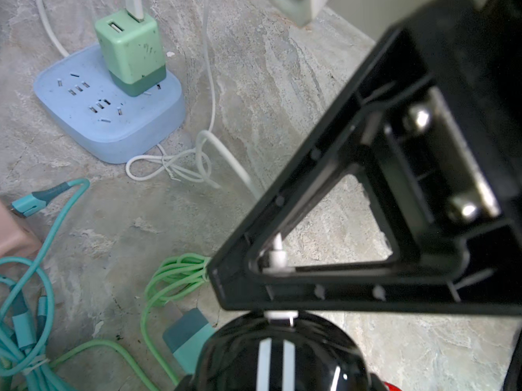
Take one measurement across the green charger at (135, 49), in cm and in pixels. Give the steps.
True span ≈ 4.7 cm
Opposite edges: (105, 61), (161, 40)
Span in pixels = √((161 − 105)² + (61 − 40)²) = 60 px
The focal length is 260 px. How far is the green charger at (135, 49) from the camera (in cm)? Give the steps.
Depth = focal length × true span / span in pixels = 260 × 4.7 / 60 = 20.4 cm
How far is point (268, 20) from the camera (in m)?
0.34
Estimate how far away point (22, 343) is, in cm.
16.5
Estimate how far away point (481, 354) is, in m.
0.24
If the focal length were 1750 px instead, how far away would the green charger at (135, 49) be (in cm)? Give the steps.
Depth = focal length × true span / span in pixels = 1750 × 4.7 / 60 = 137.1 cm
